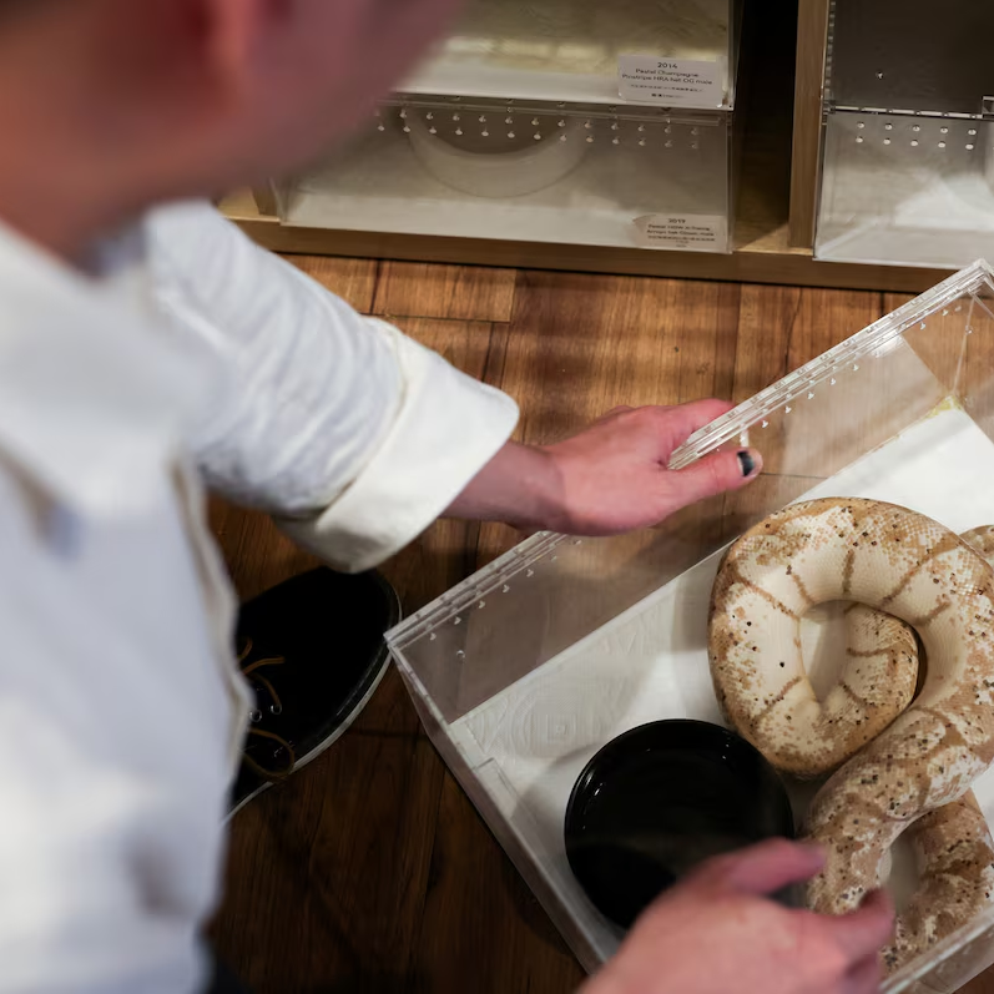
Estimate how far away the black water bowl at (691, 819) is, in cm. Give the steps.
Edge pixels: (569, 867), (766, 758)
Physical span ≈ 15.1 cm
Span in pixels = sqrt((766 - 569)^2 + (867 - 758)^2) = 225 px
Focal length ≈ 1320 px
Distance from the camera = focal length * physical span / span in pixels = 1320 * 15.1 / 225 = 88.6 cm
